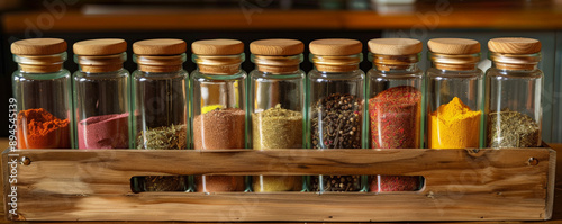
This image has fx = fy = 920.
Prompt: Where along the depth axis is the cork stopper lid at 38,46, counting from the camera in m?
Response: The depth is 0.709 m.

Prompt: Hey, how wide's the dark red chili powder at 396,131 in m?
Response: Around 0.038 m, I'd say.

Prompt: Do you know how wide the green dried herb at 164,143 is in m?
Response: Maybe 0.039 m.

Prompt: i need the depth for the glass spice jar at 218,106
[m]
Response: 0.738 m or so.

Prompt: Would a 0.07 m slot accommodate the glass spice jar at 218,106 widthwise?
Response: Yep

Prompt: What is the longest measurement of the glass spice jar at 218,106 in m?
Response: around 0.120 m

